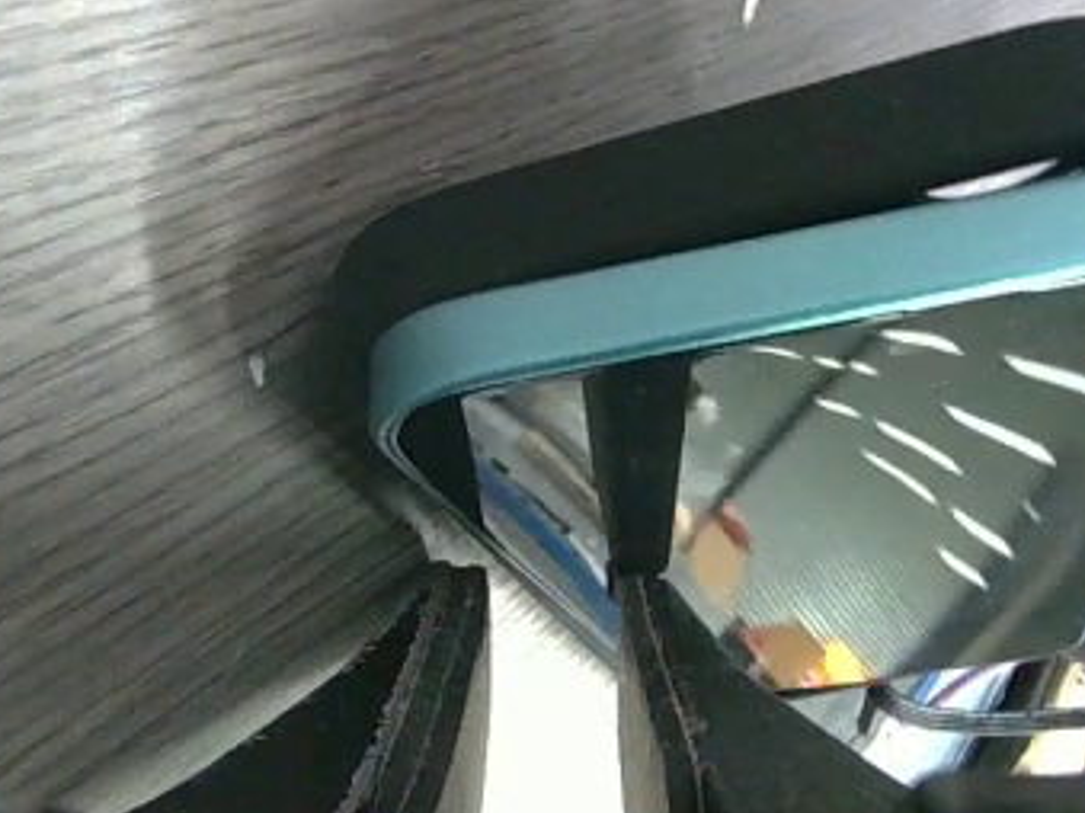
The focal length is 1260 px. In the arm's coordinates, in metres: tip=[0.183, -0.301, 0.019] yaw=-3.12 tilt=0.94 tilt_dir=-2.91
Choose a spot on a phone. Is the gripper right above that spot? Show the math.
Phone: at (948, 398)
Going straight down, the gripper lands at: (544, 592)
Offset right in the picture: about 0.008 m
Offset up in the picture: about 0.043 m
Picture right, in the arm's axes = (cos(yaw), sin(yaw)) = (cos(-3.12), sin(-3.12)) = (-1.000, -0.022)
Picture up, in the arm's axes = (-sin(yaw), cos(yaw)) = (0.022, -1.000)
Move = offset right * picture right + offset up * picture up = 0.008 * (-1.000, -0.022) + 0.043 * (0.022, -1.000) = (-0.007, -0.043) m
New position = tip + move = (0.183, -0.301) + (-0.007, -0.043) = (0.176, -0.344) m
Length of the move = sqrt((-0.007)^2 + (-0.043)^2) = 0.044 m
Lined up (within 0.02 m)? 0.044 >= 0.02, so no
